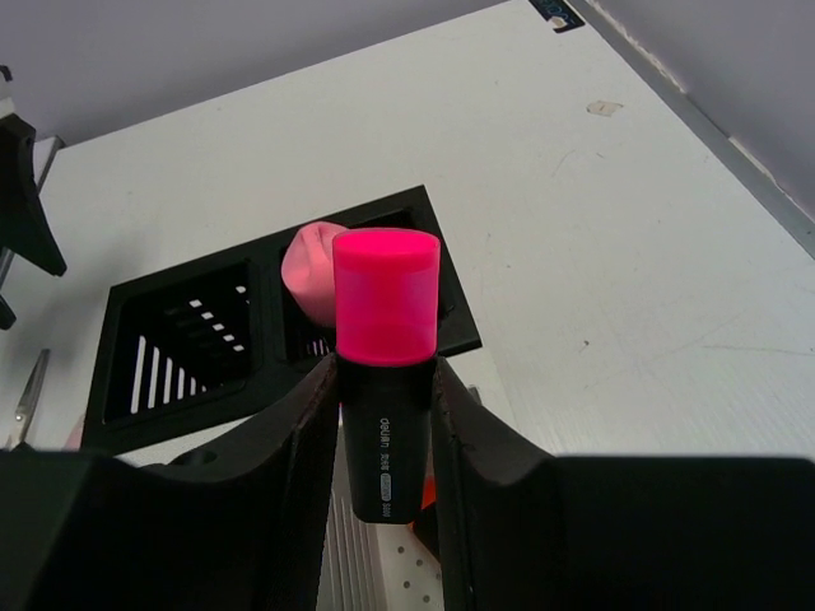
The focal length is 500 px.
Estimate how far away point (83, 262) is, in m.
0.522
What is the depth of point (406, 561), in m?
0.280
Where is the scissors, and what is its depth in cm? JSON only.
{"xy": [23, 414], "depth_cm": 41.4}
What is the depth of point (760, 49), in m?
0.383
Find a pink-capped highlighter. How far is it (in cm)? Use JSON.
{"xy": [386, 267], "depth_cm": 12.1}
